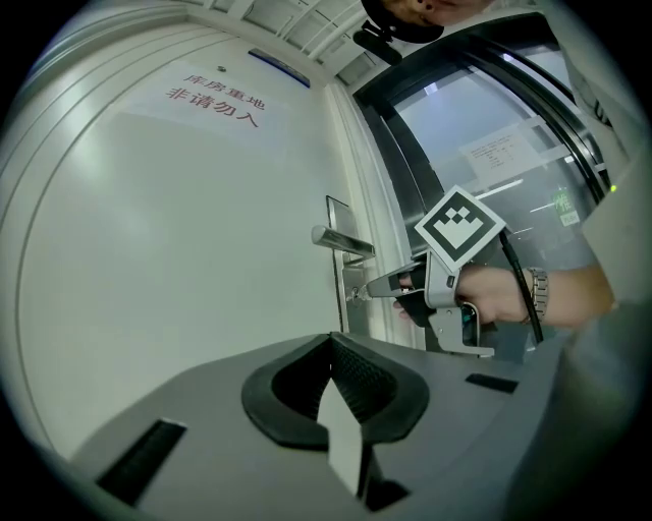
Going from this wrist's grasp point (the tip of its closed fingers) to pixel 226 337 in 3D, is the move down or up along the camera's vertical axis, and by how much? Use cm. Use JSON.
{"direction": "down", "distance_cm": 2.6}

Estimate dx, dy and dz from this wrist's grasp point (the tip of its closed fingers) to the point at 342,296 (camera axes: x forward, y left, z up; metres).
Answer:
(0.148, -0.020, -0.008)

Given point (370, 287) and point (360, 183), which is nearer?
point (370, 287)

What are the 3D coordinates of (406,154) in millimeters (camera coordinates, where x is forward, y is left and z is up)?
(662, -423, 564)

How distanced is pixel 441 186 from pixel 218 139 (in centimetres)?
78.3

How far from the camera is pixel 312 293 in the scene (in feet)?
0.74

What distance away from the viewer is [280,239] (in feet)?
0.69

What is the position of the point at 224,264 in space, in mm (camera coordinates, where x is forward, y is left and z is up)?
(152, 112, -4)

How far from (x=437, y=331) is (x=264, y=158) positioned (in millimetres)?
343

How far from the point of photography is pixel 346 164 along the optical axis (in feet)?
1.28

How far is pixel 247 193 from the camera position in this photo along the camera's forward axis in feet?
0.62

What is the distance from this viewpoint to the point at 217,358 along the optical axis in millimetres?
120

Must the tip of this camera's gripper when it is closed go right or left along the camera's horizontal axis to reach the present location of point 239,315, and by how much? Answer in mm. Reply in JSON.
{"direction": "left", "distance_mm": 103}

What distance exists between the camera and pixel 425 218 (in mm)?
143

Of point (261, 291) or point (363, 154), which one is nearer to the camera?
point (261, 291)

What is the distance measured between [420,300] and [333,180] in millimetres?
306

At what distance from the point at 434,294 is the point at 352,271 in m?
0.16

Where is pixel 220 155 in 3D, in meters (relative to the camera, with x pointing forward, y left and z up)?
(0.166, 0.149, 0.149)

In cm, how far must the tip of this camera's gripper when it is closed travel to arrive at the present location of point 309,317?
10.9

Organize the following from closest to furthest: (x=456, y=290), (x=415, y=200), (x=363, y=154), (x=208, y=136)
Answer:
(x=456, y=290) → (x=208, y=136) → (x=363, y=154) → (x=415, y=200)

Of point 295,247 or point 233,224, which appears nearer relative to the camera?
point 233,224

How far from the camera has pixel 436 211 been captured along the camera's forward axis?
0.13m

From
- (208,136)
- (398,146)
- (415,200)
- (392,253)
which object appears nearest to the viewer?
(208,136)

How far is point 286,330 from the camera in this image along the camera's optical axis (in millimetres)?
183

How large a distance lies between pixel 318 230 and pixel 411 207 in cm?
55.7

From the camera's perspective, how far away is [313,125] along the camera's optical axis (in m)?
0.35

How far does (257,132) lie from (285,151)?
63 millimetres
